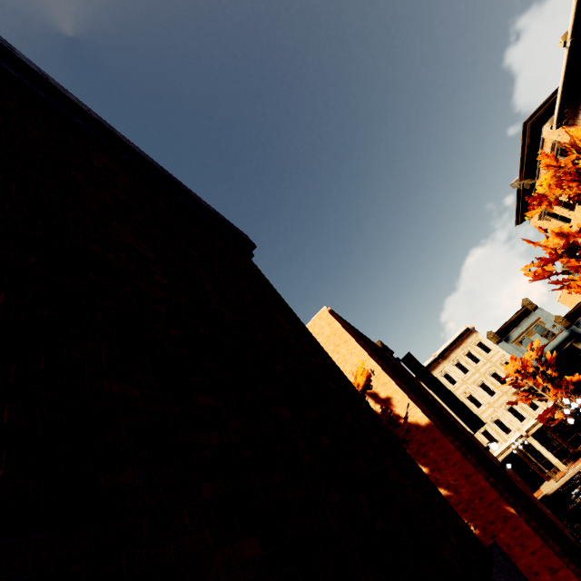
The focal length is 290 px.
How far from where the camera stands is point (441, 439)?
30.3 ft

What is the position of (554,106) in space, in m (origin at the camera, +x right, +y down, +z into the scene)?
(16.74, -11.67, 18.44)

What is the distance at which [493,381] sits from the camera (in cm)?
3017

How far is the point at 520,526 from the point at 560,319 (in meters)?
29.0

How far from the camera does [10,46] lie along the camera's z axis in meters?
3.79

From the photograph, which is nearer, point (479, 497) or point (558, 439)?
point (479, 497)

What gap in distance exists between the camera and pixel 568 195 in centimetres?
1179

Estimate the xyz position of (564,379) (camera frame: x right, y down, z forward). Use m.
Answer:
(23.45, 7.66, 24.89)

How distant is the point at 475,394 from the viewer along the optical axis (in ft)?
100

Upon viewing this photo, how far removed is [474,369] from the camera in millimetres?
31328

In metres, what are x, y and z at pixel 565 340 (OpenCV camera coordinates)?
(26.50, 4.86, 28.03)

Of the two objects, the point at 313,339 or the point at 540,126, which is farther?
the point at 540,126

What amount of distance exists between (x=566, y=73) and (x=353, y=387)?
21.3 metres

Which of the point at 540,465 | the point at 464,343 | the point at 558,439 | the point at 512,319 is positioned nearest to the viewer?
the point at 540,465

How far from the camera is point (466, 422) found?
15.1m

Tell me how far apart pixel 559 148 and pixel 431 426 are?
817 inches

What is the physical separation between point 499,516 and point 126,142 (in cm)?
1237

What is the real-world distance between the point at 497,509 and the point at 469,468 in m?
1.04

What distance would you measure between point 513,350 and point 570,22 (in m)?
26.7

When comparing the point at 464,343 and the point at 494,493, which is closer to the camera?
the point at 494,493

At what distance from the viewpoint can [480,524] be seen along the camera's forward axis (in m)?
8.02

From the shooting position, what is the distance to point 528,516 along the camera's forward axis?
7.78 m

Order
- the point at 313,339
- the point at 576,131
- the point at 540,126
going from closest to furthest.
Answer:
the point at 313,339
the point at 576,131
the point at 540,126
